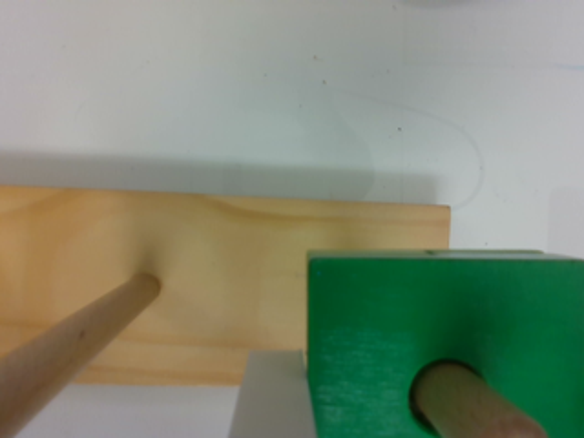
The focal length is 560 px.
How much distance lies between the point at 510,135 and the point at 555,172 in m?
0.029

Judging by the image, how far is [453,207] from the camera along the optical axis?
0.279 meters

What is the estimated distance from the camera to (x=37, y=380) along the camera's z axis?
0.109 metres

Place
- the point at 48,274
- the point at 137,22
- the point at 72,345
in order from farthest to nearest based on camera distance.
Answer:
the point at 137,22, the point at 48,274, the point at 72,345

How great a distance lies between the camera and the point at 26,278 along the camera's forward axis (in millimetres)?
247

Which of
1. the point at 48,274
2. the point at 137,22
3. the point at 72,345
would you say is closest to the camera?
the point at 72,345

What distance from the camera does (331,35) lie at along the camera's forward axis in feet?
0.900

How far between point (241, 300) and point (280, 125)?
8.7cm

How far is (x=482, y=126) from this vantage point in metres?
0.279

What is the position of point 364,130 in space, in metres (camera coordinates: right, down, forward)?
(0.035, -0.043, 0.276)

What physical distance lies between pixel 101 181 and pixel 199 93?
0.207ft

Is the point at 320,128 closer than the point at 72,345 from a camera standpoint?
No

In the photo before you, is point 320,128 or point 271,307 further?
point 320,128

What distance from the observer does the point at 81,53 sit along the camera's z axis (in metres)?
0.268

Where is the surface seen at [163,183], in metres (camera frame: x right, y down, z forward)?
(-0.063, -0.017, 0.270)

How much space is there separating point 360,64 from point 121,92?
0.381 ft

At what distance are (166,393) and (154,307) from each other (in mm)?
49

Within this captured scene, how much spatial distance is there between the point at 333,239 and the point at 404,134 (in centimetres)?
6.7

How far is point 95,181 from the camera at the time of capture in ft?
0.881

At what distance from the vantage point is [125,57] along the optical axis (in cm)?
26.9

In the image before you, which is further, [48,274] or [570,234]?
[570,234]

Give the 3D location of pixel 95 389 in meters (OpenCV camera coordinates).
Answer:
(-0.094, 0.082, 0.270)

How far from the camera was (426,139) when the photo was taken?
27.8 centimetres
